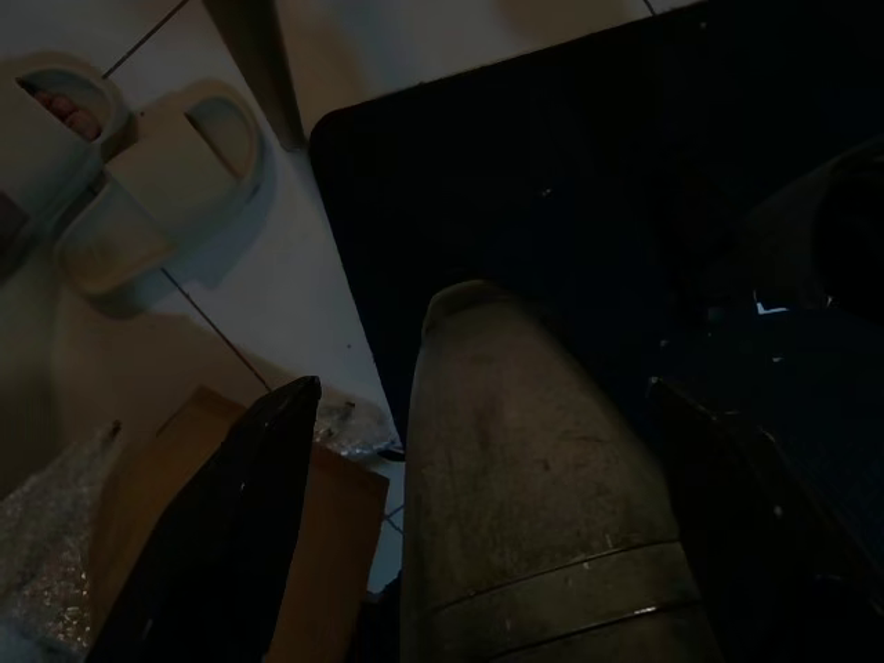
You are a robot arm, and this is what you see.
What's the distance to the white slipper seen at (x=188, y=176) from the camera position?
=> It's about 21 in away.
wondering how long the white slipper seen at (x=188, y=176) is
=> Around 10 in, longest side.
